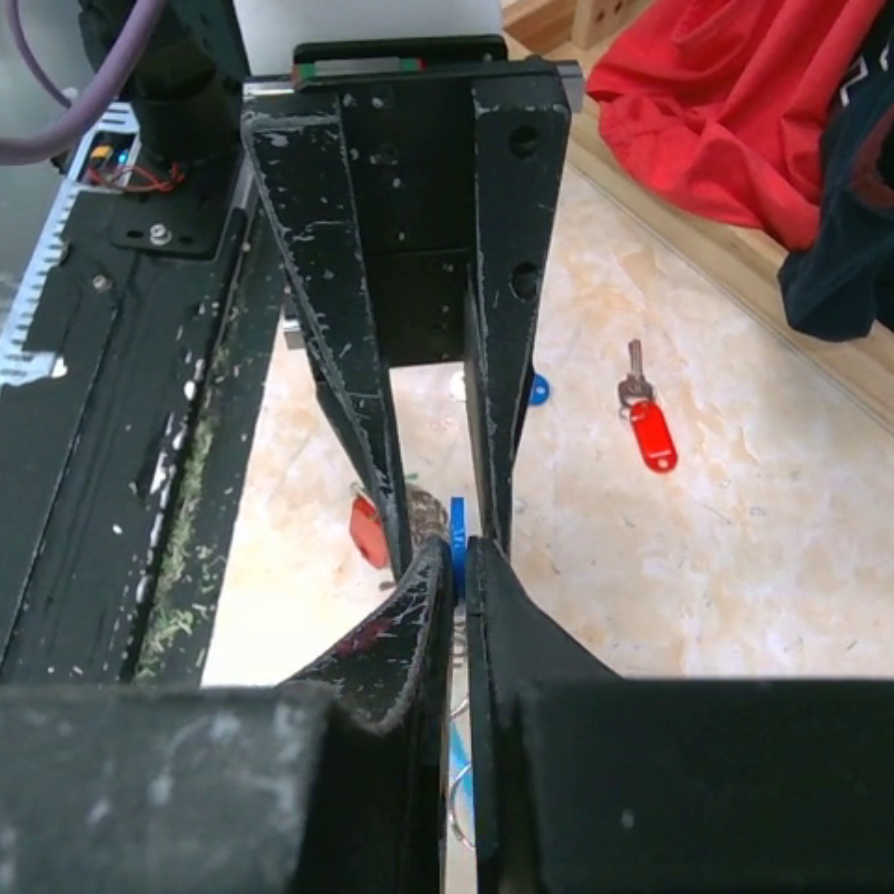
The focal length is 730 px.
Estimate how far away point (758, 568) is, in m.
0.43
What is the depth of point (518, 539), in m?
0.43
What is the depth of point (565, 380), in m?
0.47
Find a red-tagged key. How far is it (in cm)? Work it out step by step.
Location: (649, 423)
Edge pixels: (641, 403), (666, 471)
Span in the image = √((666 - 641)² + (471 - 403)²) = 72 px
Actual span ≈ 4.7 cm
Distance from the camera = focal length · actual span / span in the image = 730 · 4.7 / 72 = 47.7 cm
